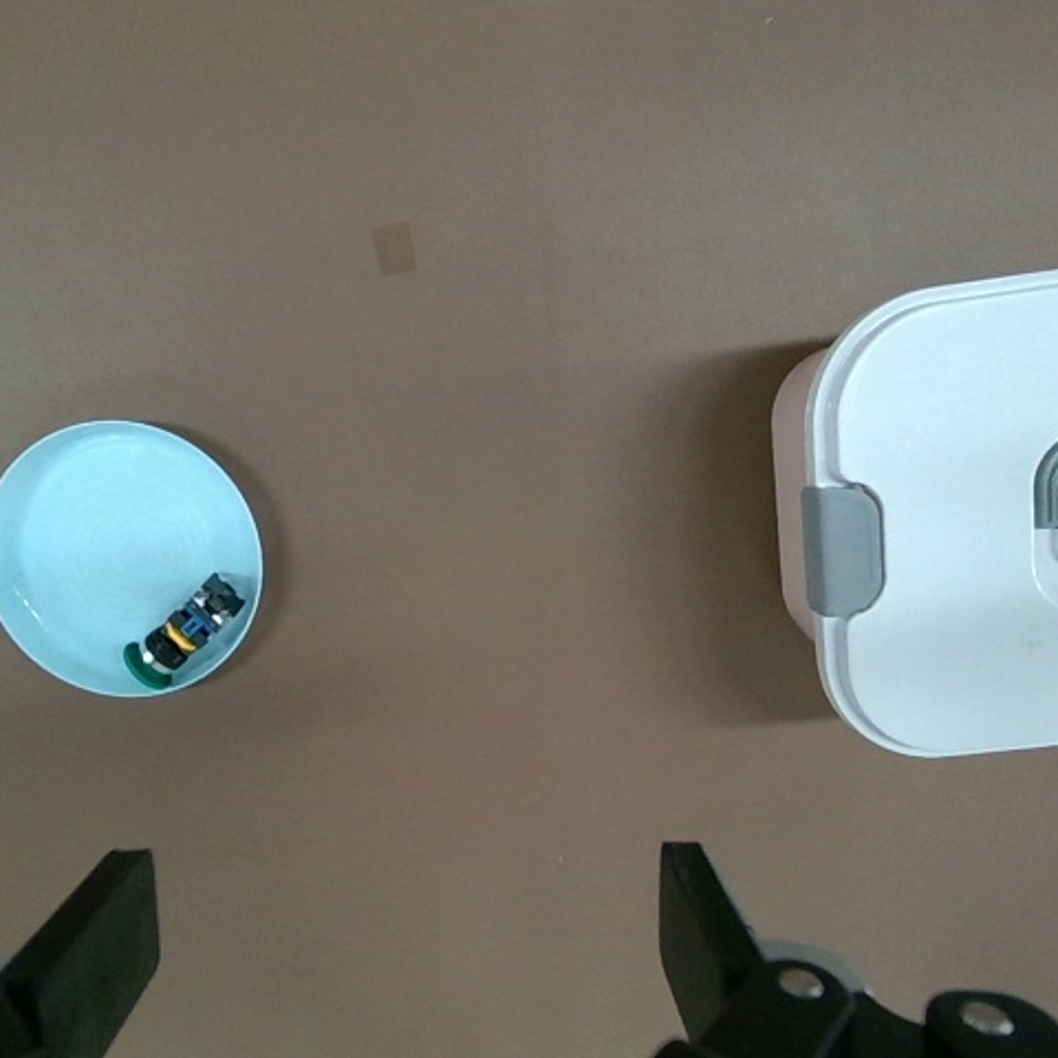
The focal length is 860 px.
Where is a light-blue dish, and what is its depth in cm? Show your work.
Position in the image: (115, 516)
Edges: (121, 422), (121, 695)
Span in the image = 695 - 422 = 273 px
True span ≈ 18.2 cm
Distance = focal length × true span / span in the image = 860 × 18.2 / 273 = 57.3 cm
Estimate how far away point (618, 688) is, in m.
0.587
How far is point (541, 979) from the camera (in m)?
0.626
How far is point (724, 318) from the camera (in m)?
0.545
